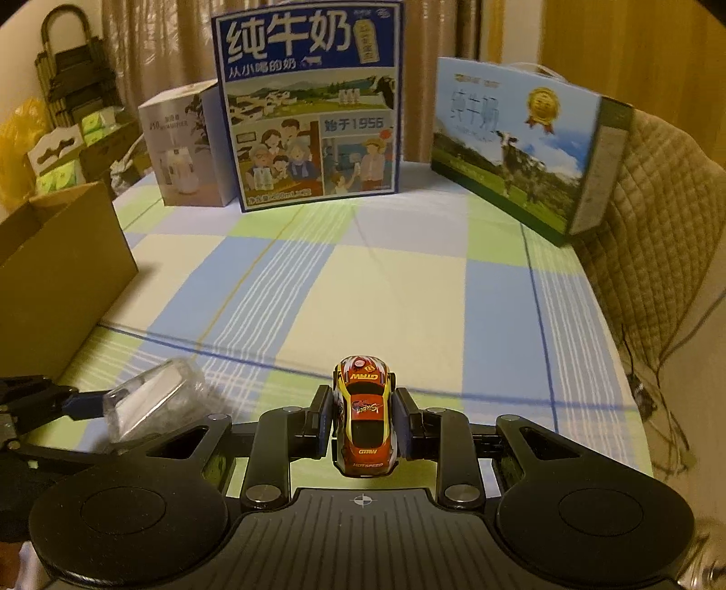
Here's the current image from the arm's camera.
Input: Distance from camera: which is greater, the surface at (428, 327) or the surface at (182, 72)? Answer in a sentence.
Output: The surface at (182, 72) is the more distant one.
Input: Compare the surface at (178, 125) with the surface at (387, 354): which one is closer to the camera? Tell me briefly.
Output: Going with the surface at (387, 354).
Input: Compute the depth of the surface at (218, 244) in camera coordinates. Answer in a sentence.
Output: Its depth is about 15.2 inches.
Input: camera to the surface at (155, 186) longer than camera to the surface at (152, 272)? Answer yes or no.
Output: yes
